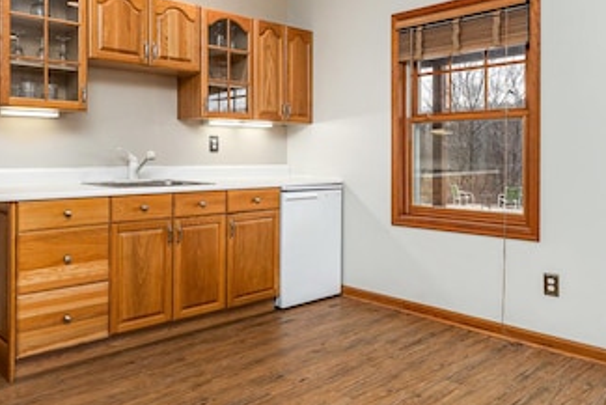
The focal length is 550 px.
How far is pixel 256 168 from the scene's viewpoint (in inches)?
178

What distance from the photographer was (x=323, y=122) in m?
4.42

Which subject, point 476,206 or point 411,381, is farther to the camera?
point 476,206

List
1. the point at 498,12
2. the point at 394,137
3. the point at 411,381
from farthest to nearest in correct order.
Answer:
1. the point at 394,137
2. the point at 498,12
3. the point at 411,381

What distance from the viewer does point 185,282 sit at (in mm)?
3366

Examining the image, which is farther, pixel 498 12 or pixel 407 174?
pixel 407 174

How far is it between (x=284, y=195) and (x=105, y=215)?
52.0 inches

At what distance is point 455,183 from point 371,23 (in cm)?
135

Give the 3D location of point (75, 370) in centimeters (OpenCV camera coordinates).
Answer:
(-118, 86, 291)

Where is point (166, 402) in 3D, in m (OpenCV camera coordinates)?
(-0.61, 0.89, 2.54)

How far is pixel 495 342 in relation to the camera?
3312mm

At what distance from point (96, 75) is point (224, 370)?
6.62 feet

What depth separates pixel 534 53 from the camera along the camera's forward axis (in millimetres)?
3136

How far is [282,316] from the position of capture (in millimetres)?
3838

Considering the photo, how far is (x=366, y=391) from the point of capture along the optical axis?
2.65m

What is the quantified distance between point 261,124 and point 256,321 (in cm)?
158

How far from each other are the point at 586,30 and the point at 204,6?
255 centimetres

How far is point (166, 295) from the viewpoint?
329 centimetres

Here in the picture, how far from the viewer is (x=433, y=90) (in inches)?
148

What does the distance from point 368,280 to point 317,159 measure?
106cm

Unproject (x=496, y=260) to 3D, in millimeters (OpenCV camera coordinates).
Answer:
(1194, 347, 3413)

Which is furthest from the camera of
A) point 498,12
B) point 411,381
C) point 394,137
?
point 394,137

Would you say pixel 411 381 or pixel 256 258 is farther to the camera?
pixel 256 258
